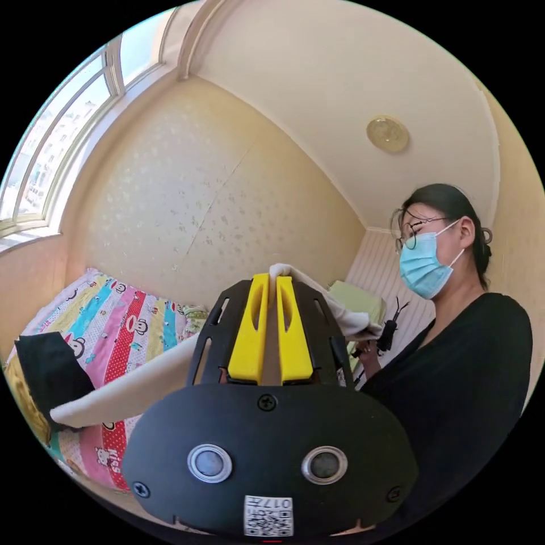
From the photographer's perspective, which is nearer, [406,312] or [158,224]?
[158,224]

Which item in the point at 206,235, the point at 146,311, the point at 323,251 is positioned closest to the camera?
the point at 146,311

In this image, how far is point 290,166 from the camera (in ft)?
4.98

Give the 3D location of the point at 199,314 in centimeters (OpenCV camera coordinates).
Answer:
(-70.9, 35.0, 137.5)

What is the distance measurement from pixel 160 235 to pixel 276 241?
3.838 ft

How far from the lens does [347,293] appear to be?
7.303ft

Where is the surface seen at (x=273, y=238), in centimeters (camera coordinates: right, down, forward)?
(-2.0, -41.8, 172.4)

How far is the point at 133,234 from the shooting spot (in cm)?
105.7

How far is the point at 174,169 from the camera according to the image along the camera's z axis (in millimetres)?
1054

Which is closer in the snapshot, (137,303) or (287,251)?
(137,303)

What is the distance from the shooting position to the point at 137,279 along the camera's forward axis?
1.18m

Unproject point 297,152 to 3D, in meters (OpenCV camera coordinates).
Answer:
(0.250, -1.412, 1.491)

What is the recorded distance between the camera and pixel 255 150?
1308mm

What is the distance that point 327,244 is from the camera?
211.0 centimetres

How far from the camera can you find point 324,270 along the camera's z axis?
2260 millimetres

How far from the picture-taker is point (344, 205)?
80.01 inches

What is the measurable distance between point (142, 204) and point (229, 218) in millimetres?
833

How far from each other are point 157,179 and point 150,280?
929 millimetres

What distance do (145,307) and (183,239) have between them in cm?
68.8

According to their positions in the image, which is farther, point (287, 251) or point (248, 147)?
point (287, 251)

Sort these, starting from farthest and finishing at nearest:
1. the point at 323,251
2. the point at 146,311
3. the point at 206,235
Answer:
the point at 323,251, the point at 206,235, the point at 146,311

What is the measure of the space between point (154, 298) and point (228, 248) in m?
0.86

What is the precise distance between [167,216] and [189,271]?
55.8 cm
